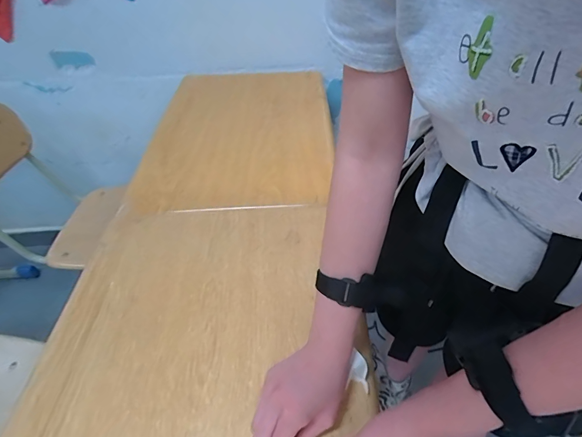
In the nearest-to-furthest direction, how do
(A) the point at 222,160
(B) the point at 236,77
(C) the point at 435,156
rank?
(C) the point at 435,156 → (A) the point at 222,160 → (B) the point at 236,77

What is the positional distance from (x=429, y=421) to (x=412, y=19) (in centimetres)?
31.9

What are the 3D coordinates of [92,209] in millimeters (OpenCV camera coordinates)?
(-655, -34, 1236)

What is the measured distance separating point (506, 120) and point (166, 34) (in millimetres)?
1228

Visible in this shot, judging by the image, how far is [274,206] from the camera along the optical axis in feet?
2.089

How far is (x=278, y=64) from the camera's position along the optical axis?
45.60 inches

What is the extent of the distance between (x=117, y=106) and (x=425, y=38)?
4.323 feet

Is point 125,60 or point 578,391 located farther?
point 125,60

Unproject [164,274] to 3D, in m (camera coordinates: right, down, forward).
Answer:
(-0.186, 0.082, 0.549)

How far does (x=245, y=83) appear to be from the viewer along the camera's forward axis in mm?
1039

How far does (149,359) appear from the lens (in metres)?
0.462

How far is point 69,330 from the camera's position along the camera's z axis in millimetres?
499

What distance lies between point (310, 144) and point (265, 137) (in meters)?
0.116

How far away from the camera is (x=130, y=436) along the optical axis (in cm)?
40.9

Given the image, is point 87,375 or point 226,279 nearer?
point 87,375

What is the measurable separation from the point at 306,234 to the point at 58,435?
1.230 ft

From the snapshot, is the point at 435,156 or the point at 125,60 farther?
the point at 125,60

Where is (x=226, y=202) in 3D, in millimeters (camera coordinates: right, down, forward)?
(-117, -32, 664)

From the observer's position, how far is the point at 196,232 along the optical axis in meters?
0.608

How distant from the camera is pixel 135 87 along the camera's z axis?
4.198ft

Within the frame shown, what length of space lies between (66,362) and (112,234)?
8.40 inches

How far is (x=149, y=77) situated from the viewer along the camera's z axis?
127.6 centimetres

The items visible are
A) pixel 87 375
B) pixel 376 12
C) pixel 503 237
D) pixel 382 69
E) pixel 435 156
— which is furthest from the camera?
pixel 87 375
